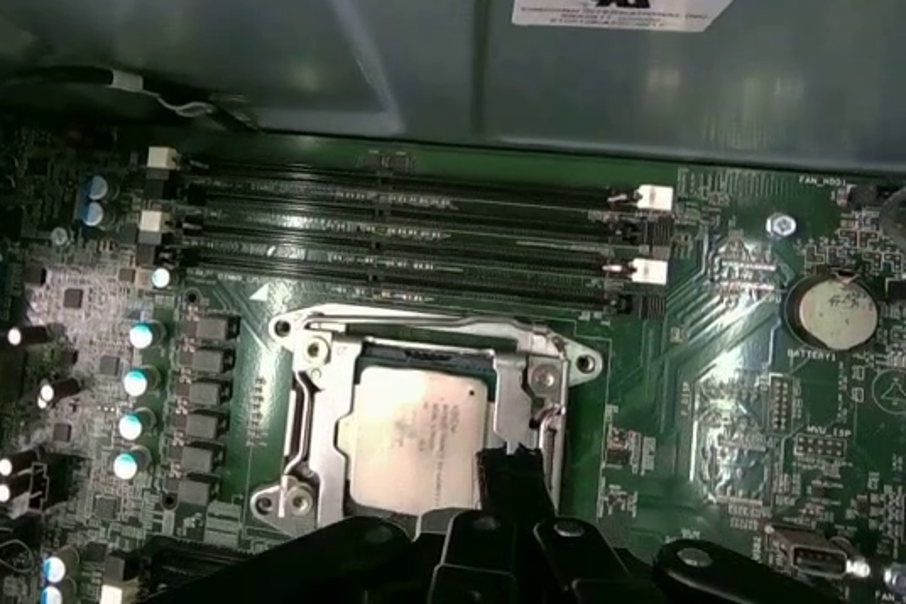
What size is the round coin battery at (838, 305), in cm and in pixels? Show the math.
Actual size ≈ 2.3 cm
Opposite edges: (803, 341), (861, 282)
Size in the image = sqrt((861 - 803)^2 + (341 - 282)^2) = 83 px
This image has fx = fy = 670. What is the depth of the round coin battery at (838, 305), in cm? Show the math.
Depth = focal length * actual size / size in the image = 670 * 2.3 / 83 = 18.6 cm
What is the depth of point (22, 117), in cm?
23.8
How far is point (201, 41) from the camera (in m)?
0.150
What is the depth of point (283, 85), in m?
0.182
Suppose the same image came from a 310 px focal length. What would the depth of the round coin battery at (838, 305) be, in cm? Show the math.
Depth = focal length * actual size / size in the image = 310 * 2.3 / 83 = 8.6 cm
